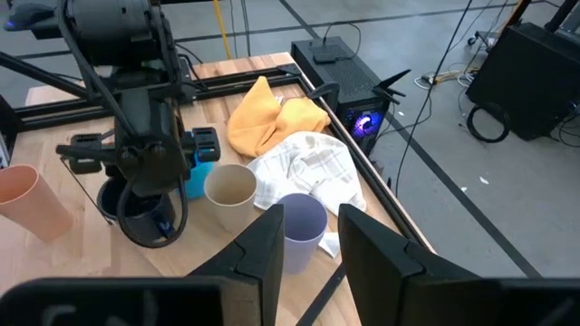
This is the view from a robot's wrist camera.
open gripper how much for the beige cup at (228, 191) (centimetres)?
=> approximately 7.3 cm
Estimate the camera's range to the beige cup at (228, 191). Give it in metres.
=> approximately 0.499 m
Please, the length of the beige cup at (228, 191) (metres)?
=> approximately 0.118 m
